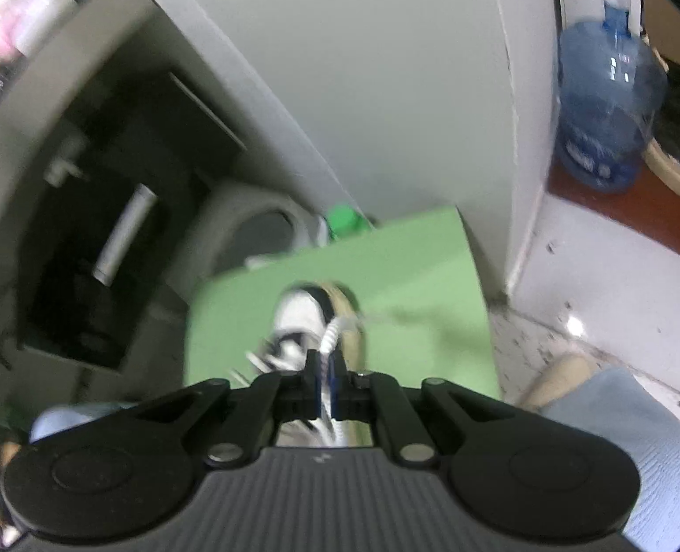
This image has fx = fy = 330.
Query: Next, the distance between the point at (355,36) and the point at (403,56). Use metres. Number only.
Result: 0.043
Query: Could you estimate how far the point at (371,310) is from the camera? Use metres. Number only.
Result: 0.385
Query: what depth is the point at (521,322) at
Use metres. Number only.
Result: 0.595
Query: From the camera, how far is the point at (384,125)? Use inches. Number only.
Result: 12.4
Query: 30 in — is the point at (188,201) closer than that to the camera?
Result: yes
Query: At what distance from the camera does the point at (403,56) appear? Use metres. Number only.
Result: 0.213
